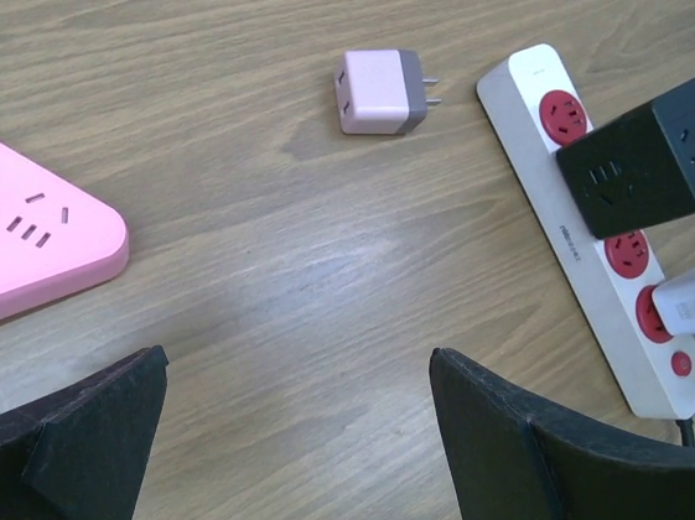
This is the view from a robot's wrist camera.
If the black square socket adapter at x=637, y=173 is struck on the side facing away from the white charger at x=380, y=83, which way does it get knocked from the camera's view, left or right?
Left.

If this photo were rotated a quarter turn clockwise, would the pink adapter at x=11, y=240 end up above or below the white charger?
Above.

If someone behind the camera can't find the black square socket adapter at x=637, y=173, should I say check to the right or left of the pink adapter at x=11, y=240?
Right.

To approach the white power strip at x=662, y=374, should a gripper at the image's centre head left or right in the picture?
Right.

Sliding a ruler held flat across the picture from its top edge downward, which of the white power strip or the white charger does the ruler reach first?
The white charger.

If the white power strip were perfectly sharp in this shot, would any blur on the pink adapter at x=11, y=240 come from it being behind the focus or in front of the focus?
In front of the focus.

